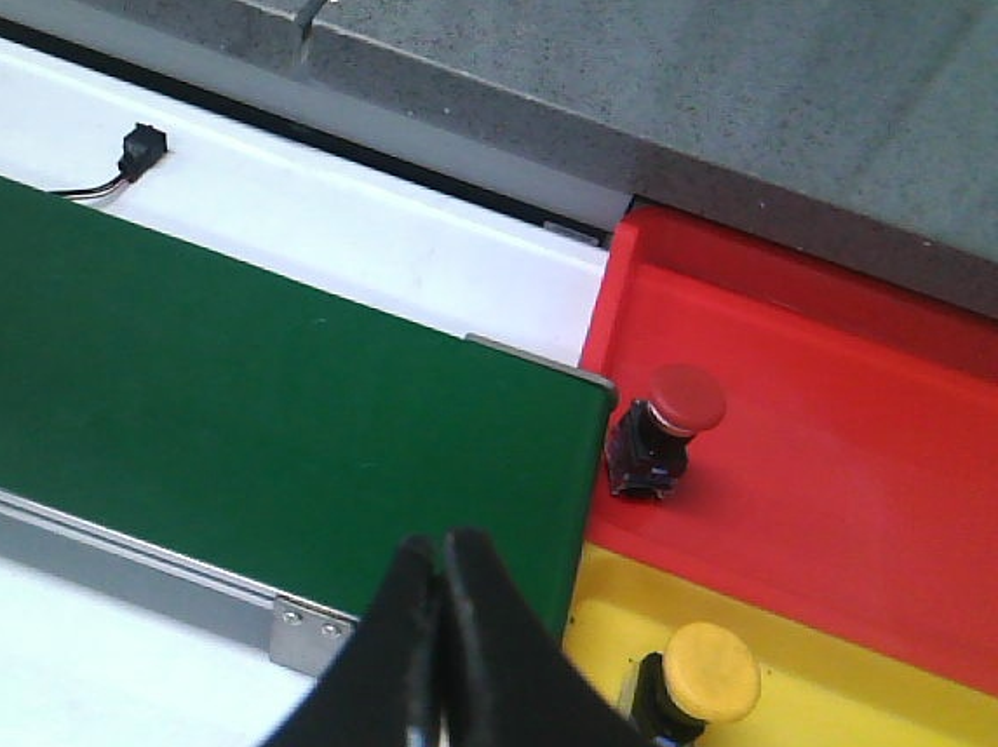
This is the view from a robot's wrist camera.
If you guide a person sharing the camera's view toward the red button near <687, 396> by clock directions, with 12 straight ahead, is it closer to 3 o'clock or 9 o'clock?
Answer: 3 o'clock.
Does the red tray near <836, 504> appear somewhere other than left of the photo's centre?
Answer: Yes.
